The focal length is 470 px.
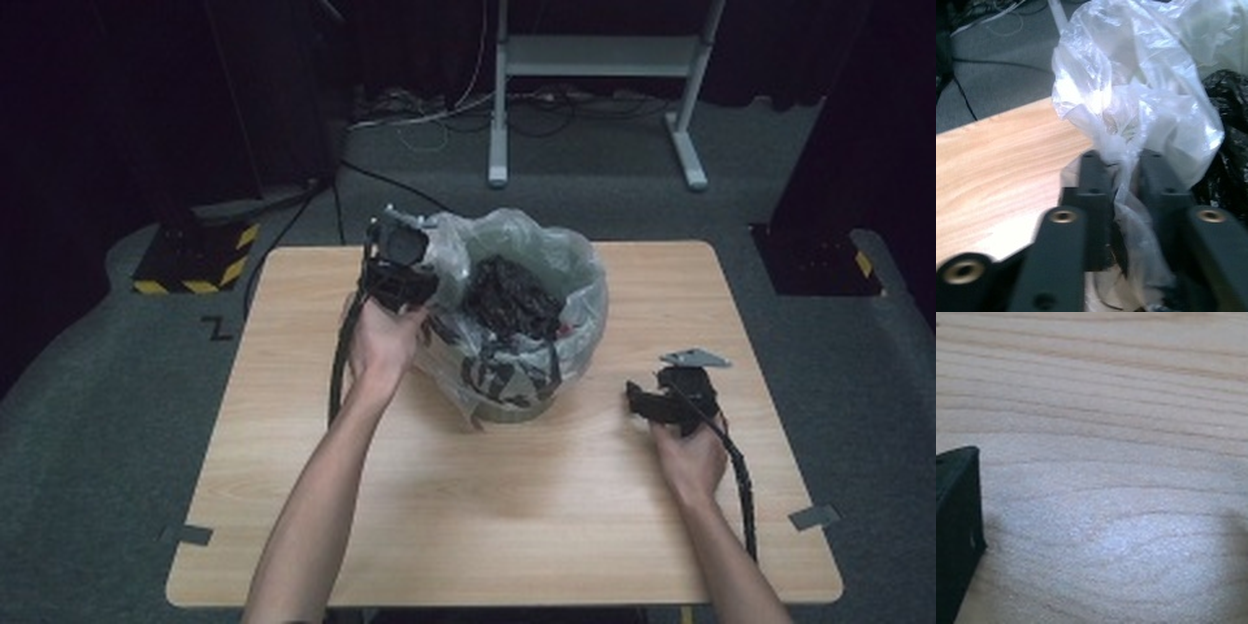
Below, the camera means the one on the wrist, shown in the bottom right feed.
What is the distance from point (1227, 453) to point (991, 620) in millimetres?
71

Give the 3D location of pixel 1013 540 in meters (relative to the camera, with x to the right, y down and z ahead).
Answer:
(-0.019, 0.017, 0.111)

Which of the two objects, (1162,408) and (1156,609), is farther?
(1162,408)

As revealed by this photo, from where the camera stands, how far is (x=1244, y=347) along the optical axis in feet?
0.459

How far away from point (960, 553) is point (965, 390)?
6.2 cm

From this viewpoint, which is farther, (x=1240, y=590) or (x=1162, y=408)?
(x=1162, y=408)

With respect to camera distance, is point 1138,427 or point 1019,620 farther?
point 1138,427

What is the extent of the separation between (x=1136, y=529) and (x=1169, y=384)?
4.4cm

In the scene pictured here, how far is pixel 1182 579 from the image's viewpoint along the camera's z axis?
108mm

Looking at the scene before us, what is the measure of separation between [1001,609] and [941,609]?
32 millimetres

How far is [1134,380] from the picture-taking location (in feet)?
0.437

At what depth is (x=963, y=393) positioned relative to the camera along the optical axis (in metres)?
0.129

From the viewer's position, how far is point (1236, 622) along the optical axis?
10.4 centimetres

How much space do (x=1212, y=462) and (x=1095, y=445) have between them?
3.0 cm

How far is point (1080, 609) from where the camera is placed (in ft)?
0.341

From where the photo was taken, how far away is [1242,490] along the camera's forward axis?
0.119 metres

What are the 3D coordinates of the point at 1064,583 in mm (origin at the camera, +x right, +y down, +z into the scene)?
(-6, 26, 106)

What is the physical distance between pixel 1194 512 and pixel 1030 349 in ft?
0.217

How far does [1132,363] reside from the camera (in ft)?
0.446

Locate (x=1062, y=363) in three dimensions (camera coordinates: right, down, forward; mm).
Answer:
(-8, -30, 135)

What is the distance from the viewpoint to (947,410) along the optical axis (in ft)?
0.416
